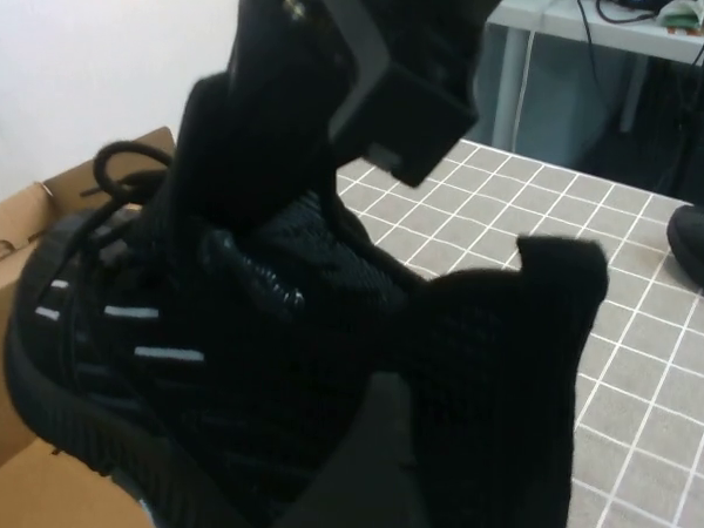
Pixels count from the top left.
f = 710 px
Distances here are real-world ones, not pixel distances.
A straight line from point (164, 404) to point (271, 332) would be four centimetres long.
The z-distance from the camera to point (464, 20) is seventeen centimetres.
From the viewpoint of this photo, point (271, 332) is nineteen centimetres away.
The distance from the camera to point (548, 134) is one hundred sixty-eight centimetres.
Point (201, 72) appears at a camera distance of seventy-eight centimetres.
